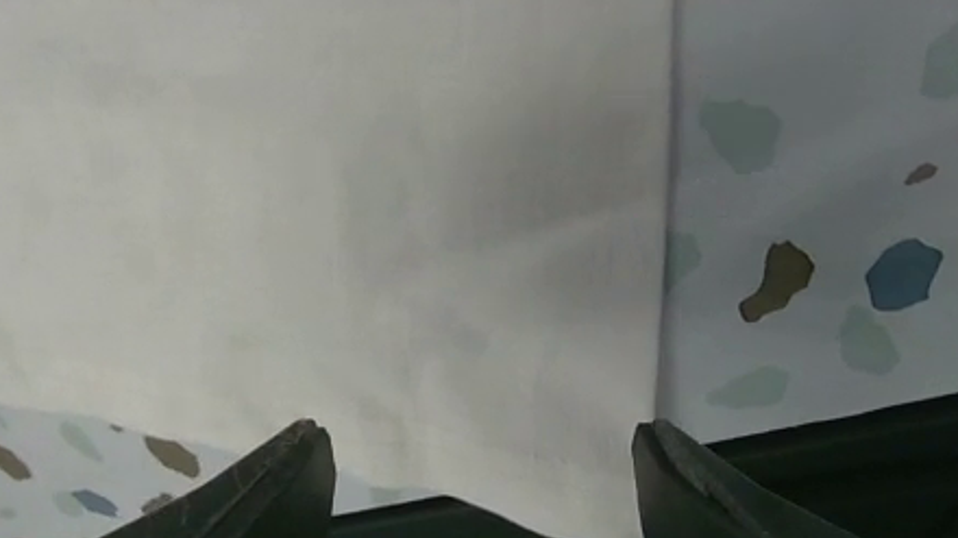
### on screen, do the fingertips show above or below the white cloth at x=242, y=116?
below

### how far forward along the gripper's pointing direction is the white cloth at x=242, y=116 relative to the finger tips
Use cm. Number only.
6.1

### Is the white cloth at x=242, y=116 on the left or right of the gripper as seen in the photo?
left

